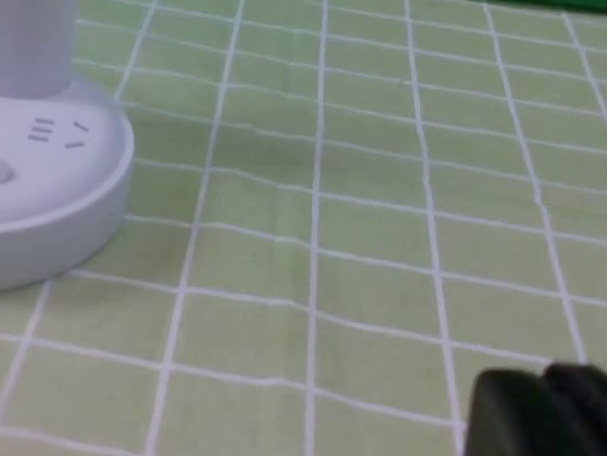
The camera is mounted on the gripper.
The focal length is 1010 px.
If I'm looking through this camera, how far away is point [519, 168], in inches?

20.0

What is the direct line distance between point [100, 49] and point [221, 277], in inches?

7.4

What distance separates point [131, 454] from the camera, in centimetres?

31.1

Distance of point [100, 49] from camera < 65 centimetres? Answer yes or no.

yes

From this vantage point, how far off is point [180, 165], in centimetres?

44.6

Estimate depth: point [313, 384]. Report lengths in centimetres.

35.3

